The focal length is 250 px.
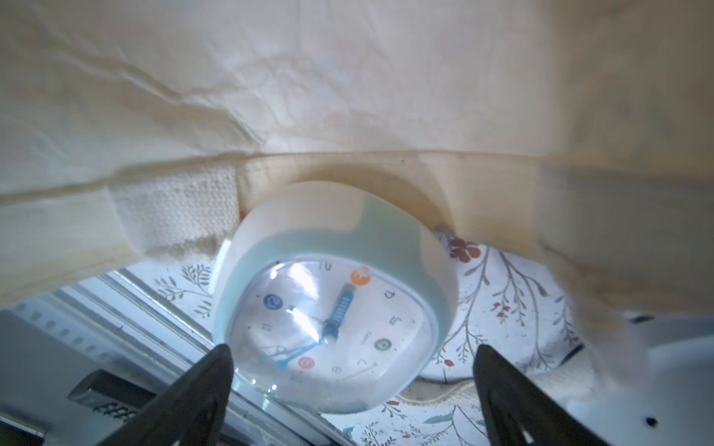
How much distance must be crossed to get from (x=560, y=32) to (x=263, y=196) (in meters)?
0.12

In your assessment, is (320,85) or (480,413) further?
(480,413)

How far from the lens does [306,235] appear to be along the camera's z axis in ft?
0.28

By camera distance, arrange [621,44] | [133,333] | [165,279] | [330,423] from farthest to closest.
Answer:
1. [330,423]
2. [133,333]
3. [165,279]
4. [621,44]

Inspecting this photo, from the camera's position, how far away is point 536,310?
13.8 cm

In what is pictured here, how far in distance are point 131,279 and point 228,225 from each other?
0.10m

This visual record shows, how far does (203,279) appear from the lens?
155mm

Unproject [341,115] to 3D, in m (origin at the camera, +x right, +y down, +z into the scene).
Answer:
(-0.005, -0.036, 0.094)

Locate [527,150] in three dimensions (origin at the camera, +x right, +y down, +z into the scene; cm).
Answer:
(6.6, -2.4, 9.5)

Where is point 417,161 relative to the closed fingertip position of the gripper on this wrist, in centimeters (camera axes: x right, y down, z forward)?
(2.5, -7.2, 0.6)

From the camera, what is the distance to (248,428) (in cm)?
24.8

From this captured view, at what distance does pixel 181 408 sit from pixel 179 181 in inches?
3.03

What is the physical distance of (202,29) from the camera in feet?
0.28

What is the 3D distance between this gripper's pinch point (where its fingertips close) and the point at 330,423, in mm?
201

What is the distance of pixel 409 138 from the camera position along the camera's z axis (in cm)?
9.6

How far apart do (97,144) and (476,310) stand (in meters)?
0.19

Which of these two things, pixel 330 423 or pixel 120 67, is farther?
pixel 330 423

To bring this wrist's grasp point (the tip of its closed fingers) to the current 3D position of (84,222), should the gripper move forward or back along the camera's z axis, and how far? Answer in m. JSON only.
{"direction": "forward", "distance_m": 0.021}

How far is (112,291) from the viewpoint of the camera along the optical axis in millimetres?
170

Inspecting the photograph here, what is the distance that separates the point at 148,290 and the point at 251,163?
130mm

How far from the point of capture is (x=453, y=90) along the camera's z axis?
87mm

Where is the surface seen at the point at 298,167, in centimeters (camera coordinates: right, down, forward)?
(-2.3, -2.0, 10.5)

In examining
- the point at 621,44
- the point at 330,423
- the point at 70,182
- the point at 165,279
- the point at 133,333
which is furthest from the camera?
the point at 330,423

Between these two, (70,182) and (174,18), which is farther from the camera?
(70,182)

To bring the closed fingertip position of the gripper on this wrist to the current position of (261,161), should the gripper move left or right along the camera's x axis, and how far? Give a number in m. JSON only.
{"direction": "left", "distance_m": 0.039}

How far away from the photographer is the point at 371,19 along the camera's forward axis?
0.08 metres

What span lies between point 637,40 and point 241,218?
6.06 inches
